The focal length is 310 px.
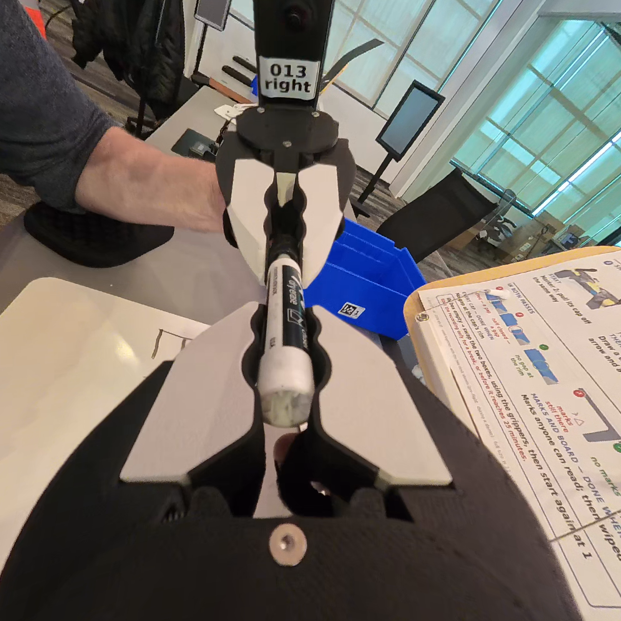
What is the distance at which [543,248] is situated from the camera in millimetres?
5337

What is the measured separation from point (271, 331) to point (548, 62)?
6.040 m

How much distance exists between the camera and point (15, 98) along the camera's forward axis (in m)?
0.282

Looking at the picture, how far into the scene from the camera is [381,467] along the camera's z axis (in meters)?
0.065

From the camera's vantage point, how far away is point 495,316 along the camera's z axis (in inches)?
12.63

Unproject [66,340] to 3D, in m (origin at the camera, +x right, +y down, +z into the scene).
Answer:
(-0.246, 0.031, 0.292)

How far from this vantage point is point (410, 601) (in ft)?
0.140

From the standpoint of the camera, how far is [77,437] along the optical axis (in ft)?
0.791

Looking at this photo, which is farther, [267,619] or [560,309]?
[560,309]

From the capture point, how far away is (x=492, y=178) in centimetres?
537.7

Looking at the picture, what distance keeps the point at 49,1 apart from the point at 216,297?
5051 millimetres

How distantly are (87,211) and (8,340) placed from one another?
0.693ft

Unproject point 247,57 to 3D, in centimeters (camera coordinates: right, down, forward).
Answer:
(-81.2, -313.5, 402.0)

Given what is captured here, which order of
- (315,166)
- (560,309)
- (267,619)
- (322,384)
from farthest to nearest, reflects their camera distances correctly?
(560,309) > (315,166) > (322,384) > (267,619)

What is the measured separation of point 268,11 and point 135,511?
9.32 inches

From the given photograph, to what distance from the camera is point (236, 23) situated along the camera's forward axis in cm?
380.8

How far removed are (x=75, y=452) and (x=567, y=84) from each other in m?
6.328

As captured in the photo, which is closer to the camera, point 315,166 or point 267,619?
point 267,619

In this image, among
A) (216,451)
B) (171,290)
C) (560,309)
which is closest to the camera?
(216,451)

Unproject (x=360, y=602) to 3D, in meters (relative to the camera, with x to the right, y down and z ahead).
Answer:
(0.007, 0.041, 0.042)

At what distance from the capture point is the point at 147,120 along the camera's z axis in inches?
94.78

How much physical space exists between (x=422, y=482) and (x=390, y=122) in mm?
2095
